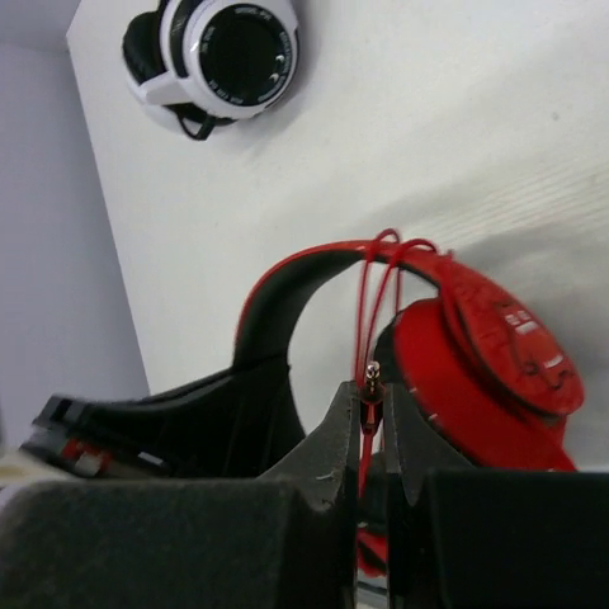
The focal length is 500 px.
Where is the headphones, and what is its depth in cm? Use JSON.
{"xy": [208, 62], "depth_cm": 32.5}
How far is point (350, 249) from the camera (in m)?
0.230
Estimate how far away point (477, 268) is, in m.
0.296
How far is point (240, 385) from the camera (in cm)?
27.7
